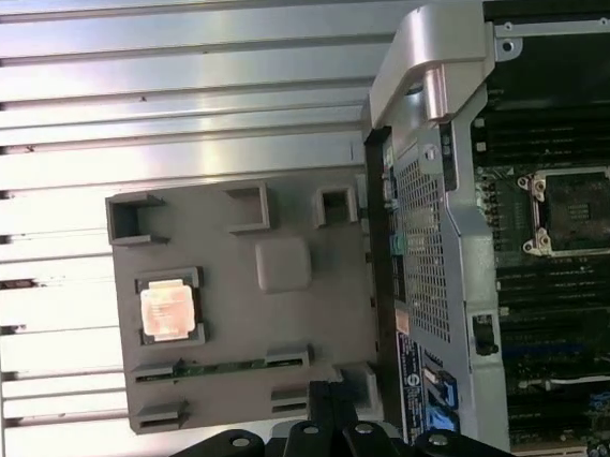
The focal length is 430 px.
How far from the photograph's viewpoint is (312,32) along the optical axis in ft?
1.27

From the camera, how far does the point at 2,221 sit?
370 millimetres

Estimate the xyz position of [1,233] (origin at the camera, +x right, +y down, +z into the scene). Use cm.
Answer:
(-26.7, 0.4, 36.9)

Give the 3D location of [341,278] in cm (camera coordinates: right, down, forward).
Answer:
(3.2, 4.3, 36.9)

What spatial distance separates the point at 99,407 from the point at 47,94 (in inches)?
11.03

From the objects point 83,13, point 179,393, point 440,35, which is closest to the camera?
point 440,35

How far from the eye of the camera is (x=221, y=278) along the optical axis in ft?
1.20

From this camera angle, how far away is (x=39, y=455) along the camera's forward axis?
35.9cm

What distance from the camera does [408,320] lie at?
0.32 metres

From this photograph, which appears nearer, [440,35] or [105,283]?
[440,35]

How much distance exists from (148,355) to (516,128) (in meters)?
0.37

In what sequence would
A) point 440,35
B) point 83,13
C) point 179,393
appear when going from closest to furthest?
point 440,35, point 179,393, point 83,13

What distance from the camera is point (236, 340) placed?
0.36 metres

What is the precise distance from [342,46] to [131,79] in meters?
0.19

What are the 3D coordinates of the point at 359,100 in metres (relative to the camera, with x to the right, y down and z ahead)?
(0.049, -0.115, 0.385)

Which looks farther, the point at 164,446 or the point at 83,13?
the point at 83,13

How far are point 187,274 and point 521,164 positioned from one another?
0.30 m

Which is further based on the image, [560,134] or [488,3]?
[560,134]

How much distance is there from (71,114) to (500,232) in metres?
0.39

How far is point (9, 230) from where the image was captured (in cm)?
37.0

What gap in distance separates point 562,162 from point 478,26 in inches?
8.14

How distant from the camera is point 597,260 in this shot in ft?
1.19

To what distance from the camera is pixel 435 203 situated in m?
0.24
